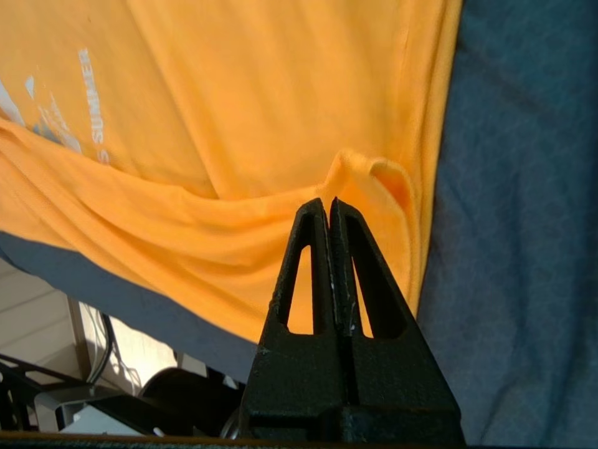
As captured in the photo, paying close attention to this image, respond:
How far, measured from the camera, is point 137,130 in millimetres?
255

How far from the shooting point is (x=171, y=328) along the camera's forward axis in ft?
1.04

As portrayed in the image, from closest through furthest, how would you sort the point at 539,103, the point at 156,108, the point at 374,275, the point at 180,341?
1. the point at 374,275
2. the point at 539,103
3. the point at 156,108
4. the point at 180,341

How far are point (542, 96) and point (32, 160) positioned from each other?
0.34 meters

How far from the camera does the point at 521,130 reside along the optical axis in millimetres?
149

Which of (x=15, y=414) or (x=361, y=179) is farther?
(x=15, y=414)

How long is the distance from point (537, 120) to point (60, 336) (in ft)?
5.54

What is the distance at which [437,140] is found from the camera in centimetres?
15.5

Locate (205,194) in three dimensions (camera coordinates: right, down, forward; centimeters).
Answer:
(-5.5, -1.8, 23.9)

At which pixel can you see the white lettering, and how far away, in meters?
(90, 93), 0.269 meters

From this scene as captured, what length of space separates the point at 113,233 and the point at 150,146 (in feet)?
0.24

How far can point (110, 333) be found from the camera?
4.684ft

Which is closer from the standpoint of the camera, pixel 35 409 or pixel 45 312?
pixel 35 409

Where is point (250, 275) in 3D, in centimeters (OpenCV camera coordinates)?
(-2.7, 2.9, 22.8)

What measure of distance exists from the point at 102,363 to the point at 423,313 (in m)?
1.52

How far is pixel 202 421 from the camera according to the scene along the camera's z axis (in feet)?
1.69

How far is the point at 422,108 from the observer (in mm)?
152

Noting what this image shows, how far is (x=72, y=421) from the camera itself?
523 mm
